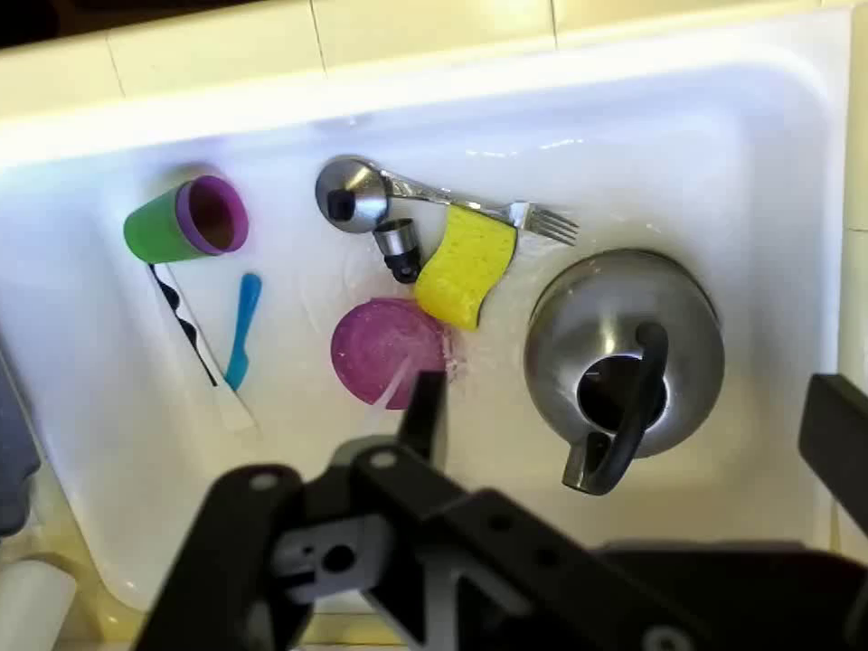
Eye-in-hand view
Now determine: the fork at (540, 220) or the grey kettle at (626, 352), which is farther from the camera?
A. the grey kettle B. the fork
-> B
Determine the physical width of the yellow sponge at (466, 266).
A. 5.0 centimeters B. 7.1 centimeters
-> B
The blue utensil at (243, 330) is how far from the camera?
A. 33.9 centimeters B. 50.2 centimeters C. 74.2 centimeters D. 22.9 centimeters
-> C
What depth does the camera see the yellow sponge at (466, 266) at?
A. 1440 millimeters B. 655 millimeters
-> B
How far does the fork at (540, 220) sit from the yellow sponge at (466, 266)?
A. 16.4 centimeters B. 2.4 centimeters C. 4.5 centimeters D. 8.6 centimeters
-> D
